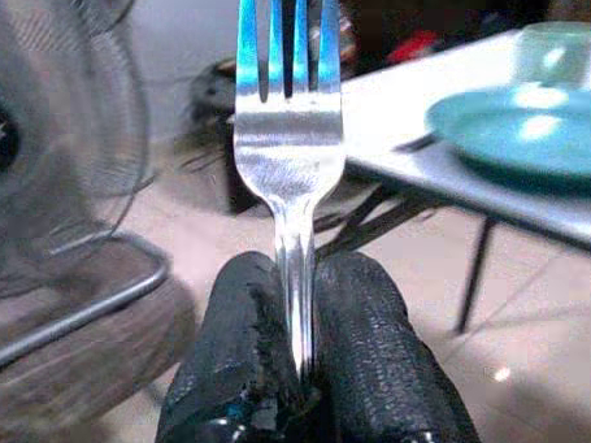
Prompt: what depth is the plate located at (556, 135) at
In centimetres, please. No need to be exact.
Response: Approximately 54 centimetres.

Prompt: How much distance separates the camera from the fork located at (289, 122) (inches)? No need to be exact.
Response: That's 5 inches.

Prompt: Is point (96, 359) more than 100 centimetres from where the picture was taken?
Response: no

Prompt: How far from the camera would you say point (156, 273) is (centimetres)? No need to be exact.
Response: The camera is 80 centimetres from point (156, 273).

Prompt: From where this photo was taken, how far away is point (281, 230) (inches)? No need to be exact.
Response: The depth is 4 inches.

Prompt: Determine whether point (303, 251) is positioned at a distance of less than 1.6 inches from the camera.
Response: no

